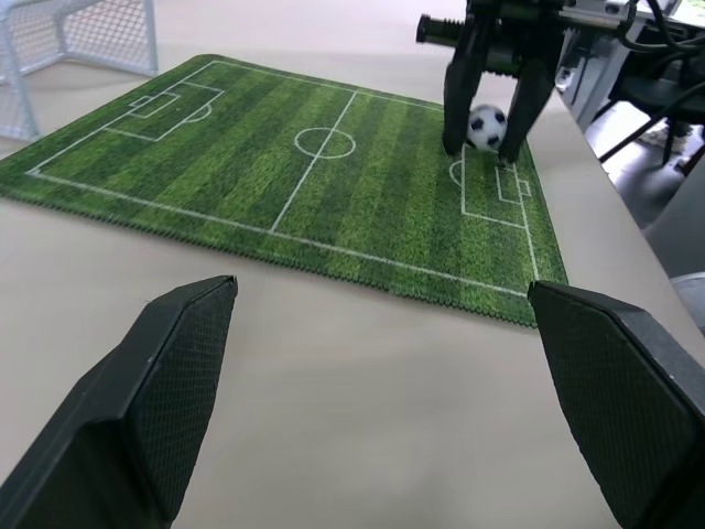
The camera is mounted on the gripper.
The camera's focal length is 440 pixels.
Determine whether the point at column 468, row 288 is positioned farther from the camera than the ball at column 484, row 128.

No

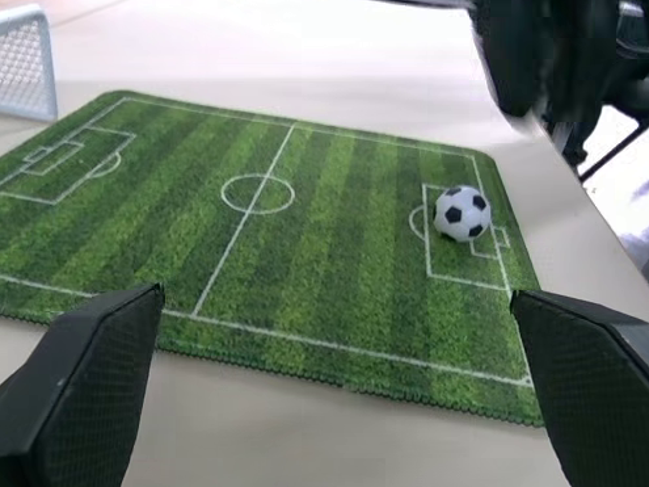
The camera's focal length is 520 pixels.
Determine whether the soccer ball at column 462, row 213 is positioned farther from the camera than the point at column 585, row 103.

Yes

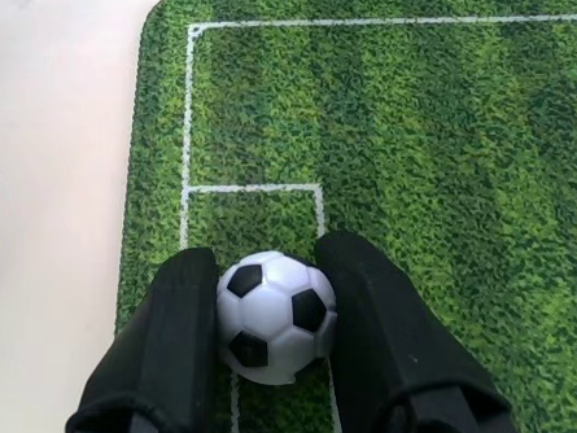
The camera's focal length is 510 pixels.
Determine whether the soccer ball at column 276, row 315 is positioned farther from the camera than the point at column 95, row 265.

No

